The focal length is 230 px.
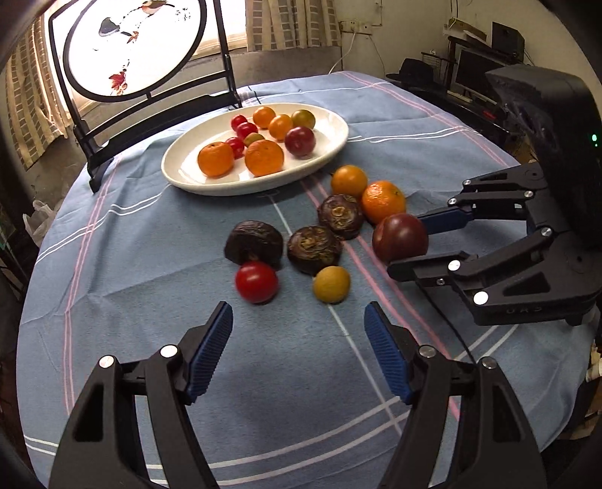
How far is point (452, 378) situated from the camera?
0.06 m

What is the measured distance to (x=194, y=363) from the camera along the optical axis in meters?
0.07

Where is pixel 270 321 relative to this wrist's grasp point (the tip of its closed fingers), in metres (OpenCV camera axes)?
(-0.019, 0.018, 0.026)

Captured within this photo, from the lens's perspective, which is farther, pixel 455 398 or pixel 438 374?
pixel 455 398

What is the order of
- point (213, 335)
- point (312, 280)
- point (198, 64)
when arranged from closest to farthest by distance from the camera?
point (213, 335), point (312, 280), point (198, 64)

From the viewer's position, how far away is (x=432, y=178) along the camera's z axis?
244mm

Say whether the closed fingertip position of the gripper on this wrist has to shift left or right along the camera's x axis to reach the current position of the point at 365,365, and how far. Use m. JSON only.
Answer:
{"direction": "right", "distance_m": 0.044}

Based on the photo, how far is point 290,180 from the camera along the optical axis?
223 millimetres

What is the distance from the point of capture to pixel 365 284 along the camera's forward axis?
0.17 meters

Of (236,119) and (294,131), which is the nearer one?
(294,131)

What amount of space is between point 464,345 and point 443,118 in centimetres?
44.6

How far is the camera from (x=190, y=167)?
28.0cm

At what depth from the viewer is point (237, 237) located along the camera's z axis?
0.525 ft

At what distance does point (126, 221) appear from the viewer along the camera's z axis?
0.24 meters

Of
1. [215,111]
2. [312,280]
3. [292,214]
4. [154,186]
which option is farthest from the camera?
[215,111]

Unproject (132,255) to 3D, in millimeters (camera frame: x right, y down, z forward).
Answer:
(-175, 9, 200)

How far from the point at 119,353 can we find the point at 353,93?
2.085ft

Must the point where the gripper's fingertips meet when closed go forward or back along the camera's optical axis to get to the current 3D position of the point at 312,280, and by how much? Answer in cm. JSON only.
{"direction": "forward", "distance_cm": 4.7}

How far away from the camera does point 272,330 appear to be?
152mm

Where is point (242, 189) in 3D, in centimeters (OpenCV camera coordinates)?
(-5.2, -5.5, 21.0)

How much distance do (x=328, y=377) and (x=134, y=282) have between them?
0.19 meters

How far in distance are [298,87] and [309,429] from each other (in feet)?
2.25

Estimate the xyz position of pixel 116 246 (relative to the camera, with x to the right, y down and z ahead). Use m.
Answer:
(-0.210, 0.000, 0.209)

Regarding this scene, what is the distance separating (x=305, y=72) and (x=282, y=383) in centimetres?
127.5

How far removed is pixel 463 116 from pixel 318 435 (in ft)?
3.97

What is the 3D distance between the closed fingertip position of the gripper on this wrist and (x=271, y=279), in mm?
34

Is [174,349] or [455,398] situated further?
[455,398]
